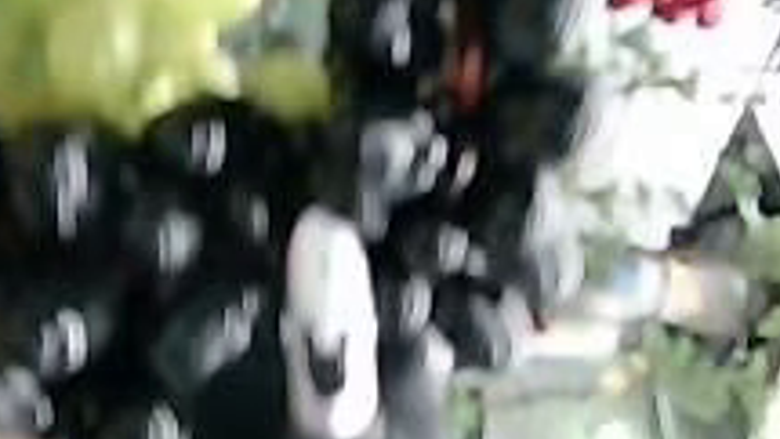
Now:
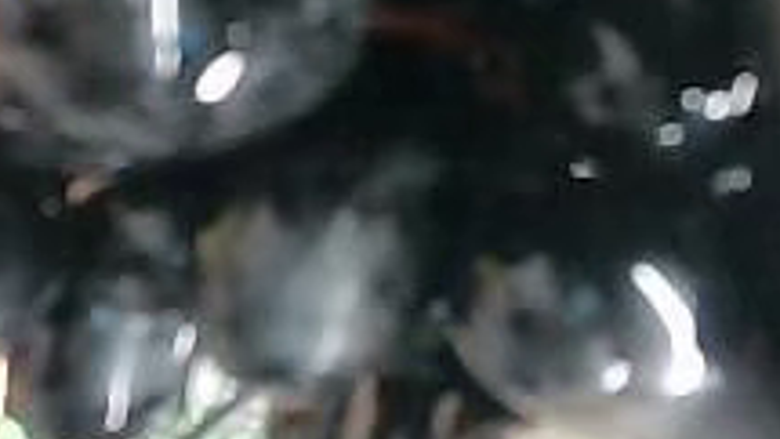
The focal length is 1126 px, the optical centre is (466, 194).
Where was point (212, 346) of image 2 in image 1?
moved
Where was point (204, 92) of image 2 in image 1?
moved
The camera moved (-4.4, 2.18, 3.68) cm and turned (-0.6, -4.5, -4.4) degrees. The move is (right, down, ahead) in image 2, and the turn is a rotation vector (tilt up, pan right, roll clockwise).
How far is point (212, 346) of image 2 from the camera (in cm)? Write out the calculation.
Same point in image 1: it moved, so can't triangulate
Depth by eye ≈ 9.7 cm
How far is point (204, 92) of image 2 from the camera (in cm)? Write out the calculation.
Same point in image 1: it moved, so can't triangulate
Depth by eye ≈ 8.3 cm
